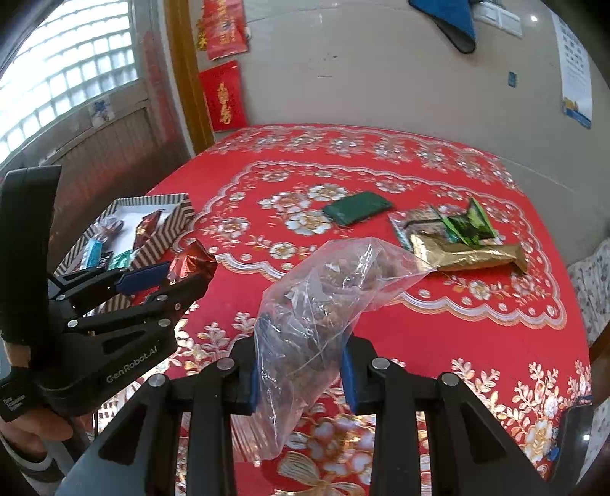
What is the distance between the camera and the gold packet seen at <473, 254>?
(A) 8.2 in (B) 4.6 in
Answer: A
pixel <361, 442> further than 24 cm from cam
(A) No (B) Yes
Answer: A
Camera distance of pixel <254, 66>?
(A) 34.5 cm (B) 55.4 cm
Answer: B
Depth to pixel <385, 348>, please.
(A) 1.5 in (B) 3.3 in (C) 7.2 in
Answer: C
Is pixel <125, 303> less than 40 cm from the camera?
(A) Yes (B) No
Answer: A
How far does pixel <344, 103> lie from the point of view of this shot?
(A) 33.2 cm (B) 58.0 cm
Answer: B
